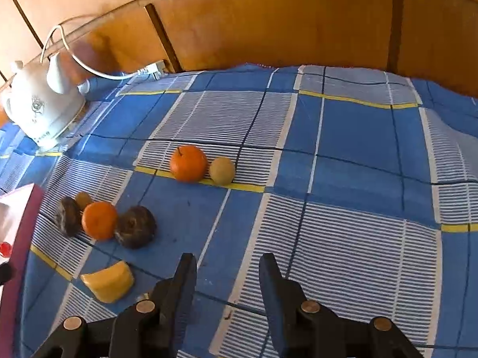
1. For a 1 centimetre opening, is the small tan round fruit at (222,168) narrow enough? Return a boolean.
false
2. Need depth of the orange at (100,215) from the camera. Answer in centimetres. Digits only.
22.7
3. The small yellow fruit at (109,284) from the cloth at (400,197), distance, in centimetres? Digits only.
27.9
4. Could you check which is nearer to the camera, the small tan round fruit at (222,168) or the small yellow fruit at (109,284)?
small yellow fruit
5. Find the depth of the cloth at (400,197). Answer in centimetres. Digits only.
19.0
